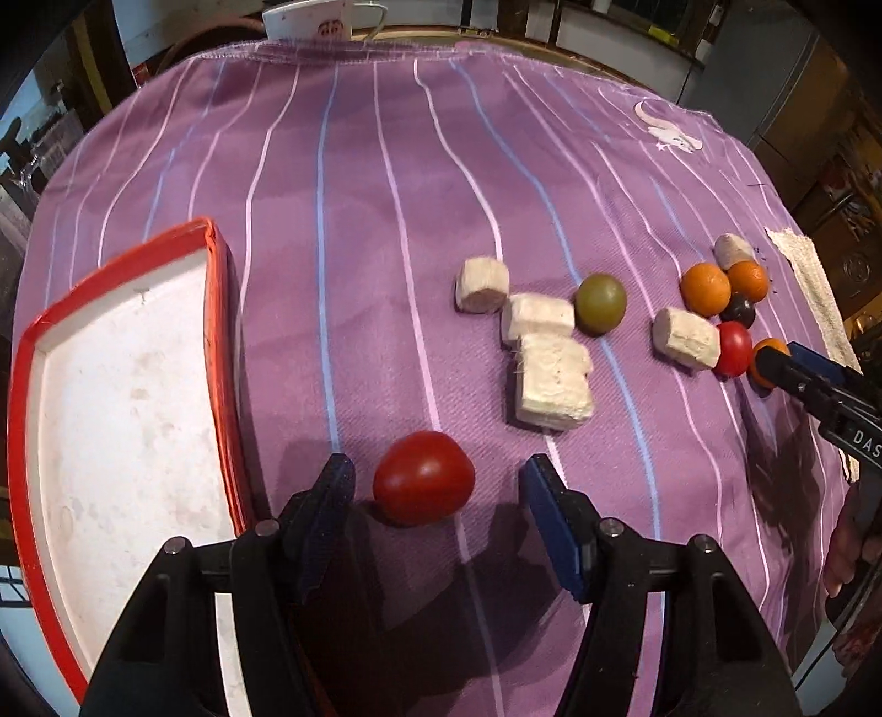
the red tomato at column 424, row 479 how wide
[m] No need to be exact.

approx. 0.03 metres

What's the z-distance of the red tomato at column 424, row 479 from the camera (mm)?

approx. 97 millimetres

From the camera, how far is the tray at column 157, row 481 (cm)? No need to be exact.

approx. 11 centimetres

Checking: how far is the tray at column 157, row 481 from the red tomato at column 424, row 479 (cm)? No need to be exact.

approx. 12 centimetres

